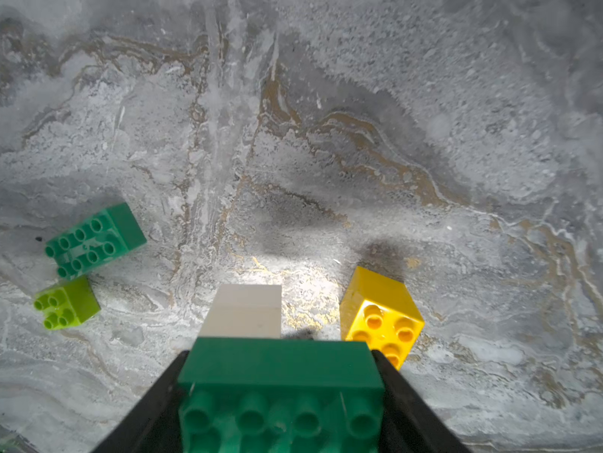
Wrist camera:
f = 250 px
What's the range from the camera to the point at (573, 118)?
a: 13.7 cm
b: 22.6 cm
a

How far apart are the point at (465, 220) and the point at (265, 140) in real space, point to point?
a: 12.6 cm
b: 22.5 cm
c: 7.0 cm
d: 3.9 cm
a

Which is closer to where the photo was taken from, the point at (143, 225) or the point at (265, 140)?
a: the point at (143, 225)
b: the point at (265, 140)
b

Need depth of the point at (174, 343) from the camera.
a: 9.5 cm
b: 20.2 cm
b

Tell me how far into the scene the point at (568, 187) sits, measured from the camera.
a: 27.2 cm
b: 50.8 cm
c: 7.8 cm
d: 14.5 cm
d

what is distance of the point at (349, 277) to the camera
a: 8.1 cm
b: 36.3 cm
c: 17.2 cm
c

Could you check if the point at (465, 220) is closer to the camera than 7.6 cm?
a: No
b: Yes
a

